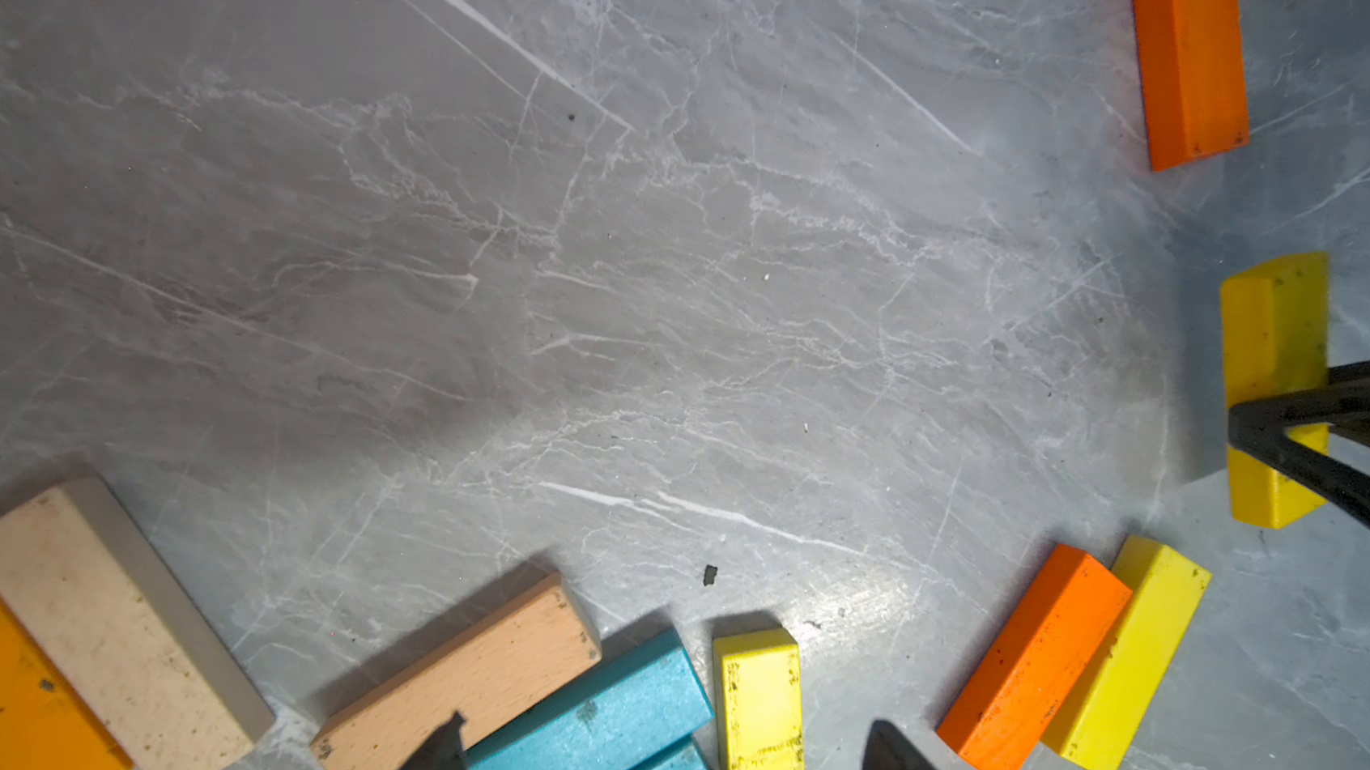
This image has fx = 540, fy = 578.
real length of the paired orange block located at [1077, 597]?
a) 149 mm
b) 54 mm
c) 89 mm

c

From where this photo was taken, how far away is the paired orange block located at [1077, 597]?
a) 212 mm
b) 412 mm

a

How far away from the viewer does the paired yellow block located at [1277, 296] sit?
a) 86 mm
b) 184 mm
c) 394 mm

b

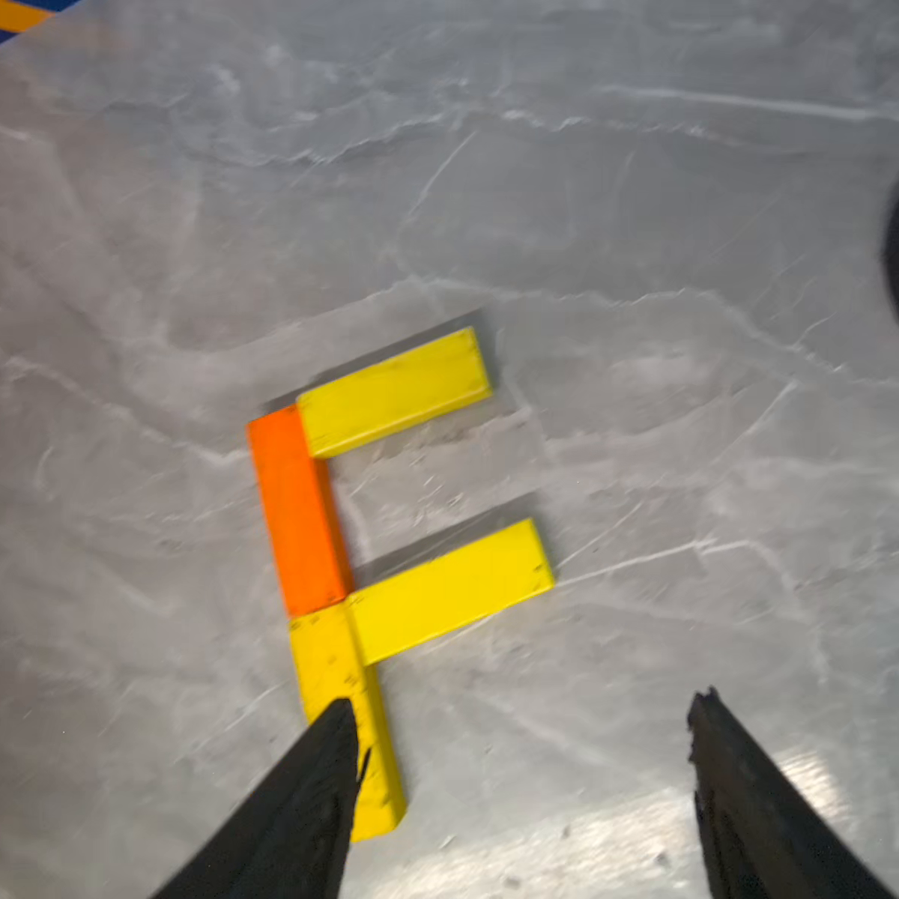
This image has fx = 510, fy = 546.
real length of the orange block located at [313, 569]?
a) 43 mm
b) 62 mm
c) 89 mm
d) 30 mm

c

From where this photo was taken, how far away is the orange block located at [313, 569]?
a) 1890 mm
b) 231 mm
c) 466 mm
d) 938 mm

b

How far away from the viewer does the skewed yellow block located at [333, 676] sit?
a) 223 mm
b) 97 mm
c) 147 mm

a

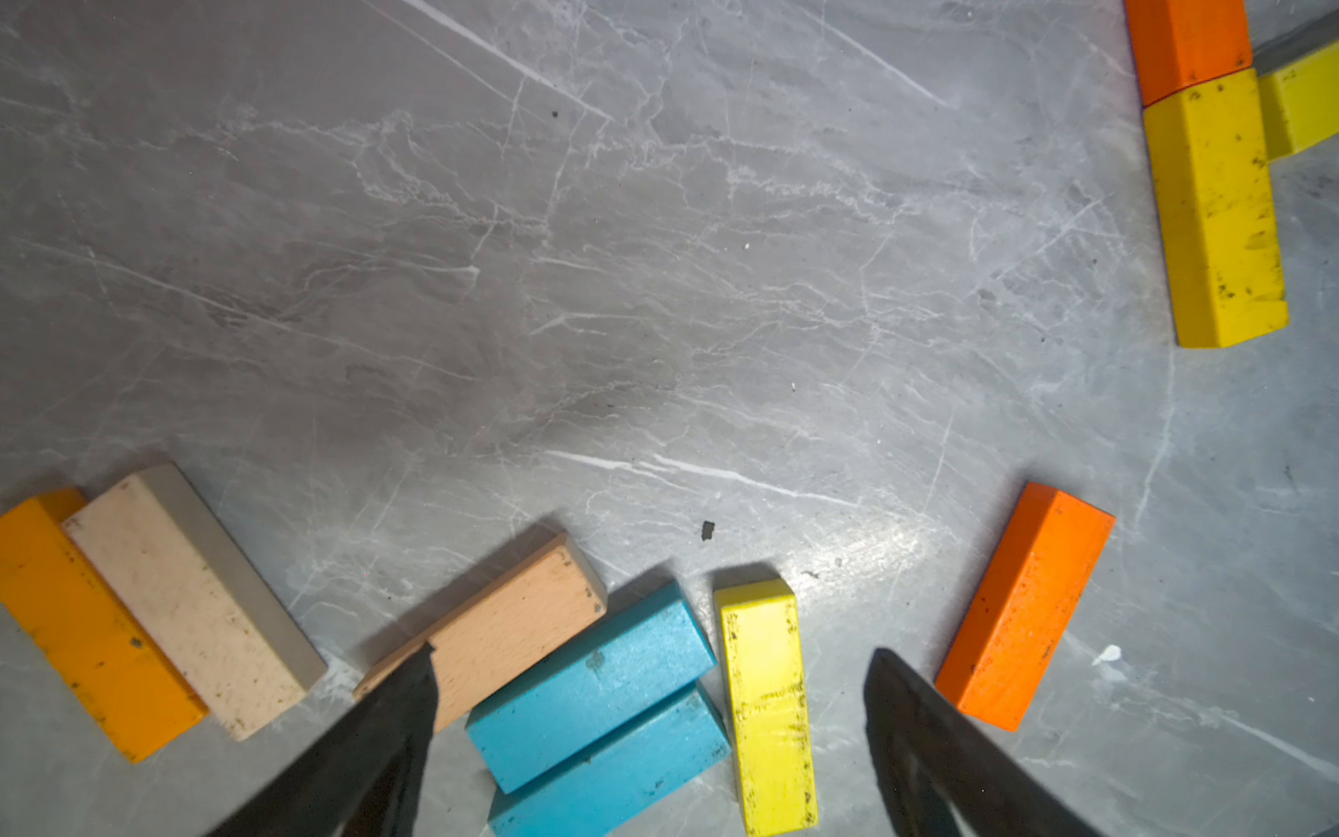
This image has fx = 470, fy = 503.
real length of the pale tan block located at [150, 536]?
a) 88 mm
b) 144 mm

a

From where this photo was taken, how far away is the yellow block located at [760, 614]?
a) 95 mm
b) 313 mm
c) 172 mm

c

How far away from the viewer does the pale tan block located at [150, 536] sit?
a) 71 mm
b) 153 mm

b

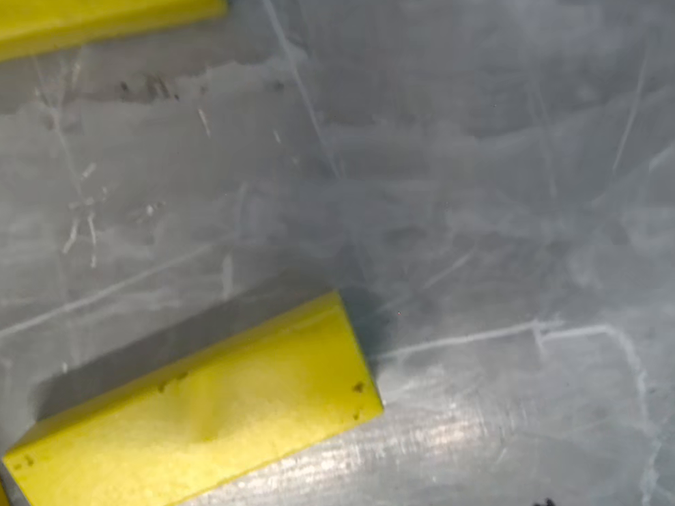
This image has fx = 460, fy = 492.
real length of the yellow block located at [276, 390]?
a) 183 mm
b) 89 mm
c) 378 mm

b

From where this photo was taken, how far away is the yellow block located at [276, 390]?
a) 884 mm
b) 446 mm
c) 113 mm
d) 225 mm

c

